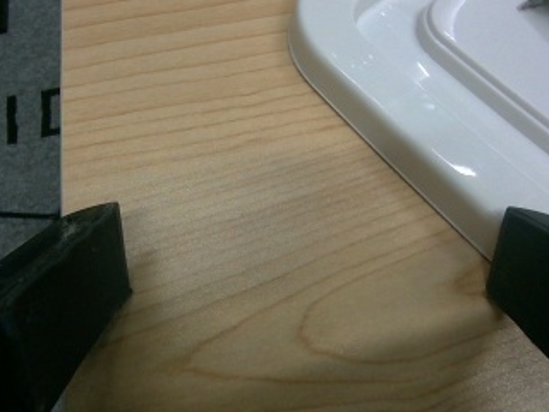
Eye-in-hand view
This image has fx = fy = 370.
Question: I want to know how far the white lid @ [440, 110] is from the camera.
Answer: 10.5cm

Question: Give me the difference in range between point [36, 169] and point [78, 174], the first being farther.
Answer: 66.3cm

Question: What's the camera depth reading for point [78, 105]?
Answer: 12.2cm

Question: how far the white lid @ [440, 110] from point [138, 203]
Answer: 9.0cm

